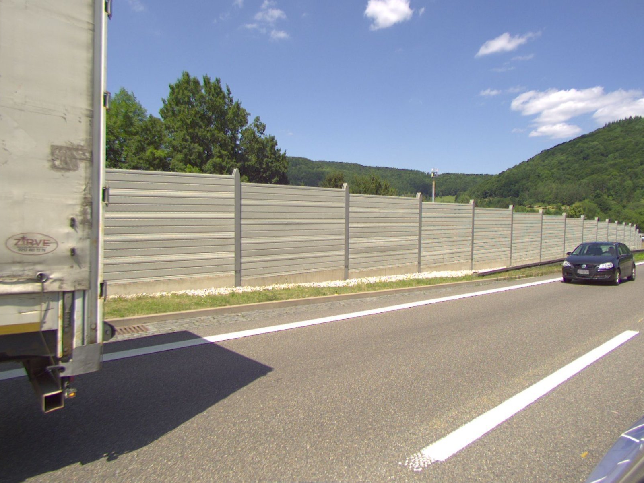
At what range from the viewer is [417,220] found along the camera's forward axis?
15.6 meters

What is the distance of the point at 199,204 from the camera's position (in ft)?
32.6

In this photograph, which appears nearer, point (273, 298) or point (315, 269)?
point (273, 298)

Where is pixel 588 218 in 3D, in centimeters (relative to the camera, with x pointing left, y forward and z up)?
(-1921, 2927, 160)

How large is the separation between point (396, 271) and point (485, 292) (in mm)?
3995

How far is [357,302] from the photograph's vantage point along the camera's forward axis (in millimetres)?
9362

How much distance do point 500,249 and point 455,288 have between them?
30.7 feet

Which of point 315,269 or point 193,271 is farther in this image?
point 315,269

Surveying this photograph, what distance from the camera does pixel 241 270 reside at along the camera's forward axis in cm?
1070

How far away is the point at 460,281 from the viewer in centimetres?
1331

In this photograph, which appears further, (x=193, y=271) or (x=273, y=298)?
(x=193, y=271)

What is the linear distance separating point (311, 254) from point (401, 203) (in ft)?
15.0

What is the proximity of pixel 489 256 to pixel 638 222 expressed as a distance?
3836 centimetres

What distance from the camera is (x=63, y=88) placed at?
2418mm

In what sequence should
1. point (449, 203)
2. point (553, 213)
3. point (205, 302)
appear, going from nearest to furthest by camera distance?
point (205, 302) → point (449, 203) → point (553, 213)

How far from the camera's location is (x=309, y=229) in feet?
39.7

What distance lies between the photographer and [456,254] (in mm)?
17377

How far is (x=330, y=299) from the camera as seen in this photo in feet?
31.6

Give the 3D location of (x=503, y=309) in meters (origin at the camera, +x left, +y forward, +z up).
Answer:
(-3.85, 8.61, -1.40)

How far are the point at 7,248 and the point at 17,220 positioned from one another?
0.16m

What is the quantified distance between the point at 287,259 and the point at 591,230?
91.7 ft

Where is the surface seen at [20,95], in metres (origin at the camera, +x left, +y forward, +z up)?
(1.74, 2.25, 0.81)

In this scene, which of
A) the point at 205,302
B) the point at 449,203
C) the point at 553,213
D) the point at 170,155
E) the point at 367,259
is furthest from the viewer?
the point at 170,155
